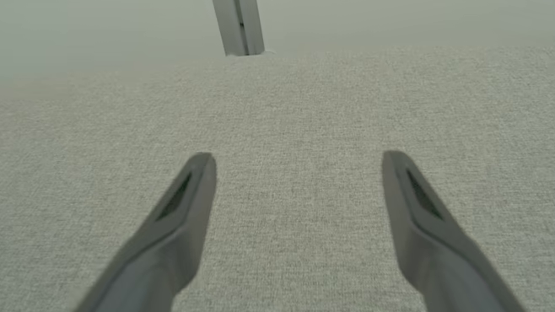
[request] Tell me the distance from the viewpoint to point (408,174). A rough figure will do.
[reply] 98 mm
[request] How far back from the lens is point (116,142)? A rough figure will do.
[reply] 330 mm
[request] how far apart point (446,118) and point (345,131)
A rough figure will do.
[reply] 75 mm
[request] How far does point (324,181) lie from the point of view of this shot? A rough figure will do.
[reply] 265 mm
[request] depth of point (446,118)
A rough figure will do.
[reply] 302 mm
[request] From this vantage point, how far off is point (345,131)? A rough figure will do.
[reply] 303 mm
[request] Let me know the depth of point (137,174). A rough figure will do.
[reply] 294 mm
